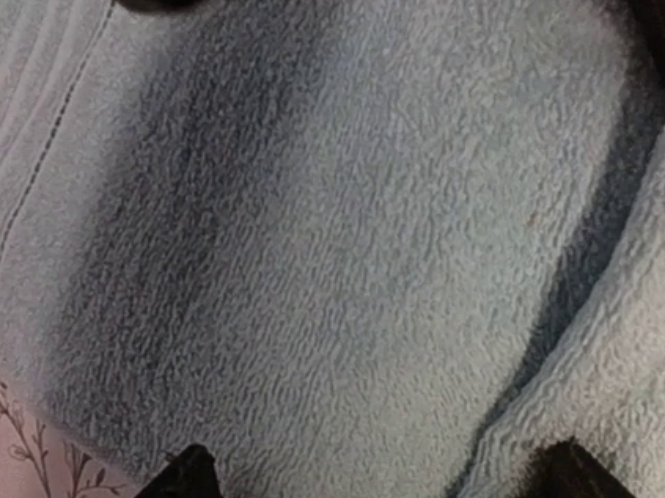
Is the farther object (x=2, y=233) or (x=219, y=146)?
(x=2, y=233)

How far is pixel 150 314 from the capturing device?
133 millimetres

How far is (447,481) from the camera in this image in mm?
100

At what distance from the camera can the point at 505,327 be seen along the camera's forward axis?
0.338 feet

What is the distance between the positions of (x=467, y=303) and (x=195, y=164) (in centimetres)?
7.6

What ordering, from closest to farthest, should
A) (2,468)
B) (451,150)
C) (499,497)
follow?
(499,497), (451,150), (2,468)

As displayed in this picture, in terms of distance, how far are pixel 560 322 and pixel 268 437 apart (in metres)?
0.067

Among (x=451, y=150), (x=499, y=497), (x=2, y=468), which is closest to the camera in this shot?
(x=499, y=497)

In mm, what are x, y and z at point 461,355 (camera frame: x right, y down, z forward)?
(26, 22, 105)

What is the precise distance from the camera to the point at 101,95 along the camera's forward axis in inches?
6.11

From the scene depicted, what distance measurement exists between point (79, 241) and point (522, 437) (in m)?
0.129

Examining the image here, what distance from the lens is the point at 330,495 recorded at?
108mm

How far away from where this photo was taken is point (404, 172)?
115 mm

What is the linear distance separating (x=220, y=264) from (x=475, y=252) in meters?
0.059

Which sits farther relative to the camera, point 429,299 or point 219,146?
point 219,146

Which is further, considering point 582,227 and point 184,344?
point 184,344

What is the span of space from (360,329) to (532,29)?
79 mm

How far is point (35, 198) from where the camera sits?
15.9 cm

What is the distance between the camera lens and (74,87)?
0.529 ft

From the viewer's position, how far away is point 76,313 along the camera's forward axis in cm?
14.3

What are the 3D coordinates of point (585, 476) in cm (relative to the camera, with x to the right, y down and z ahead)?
(4.1, 3.9, 7.8)

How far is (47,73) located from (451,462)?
17.8 cm

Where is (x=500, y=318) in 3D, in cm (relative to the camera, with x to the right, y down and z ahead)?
(3.4, 1.4, 10.4)
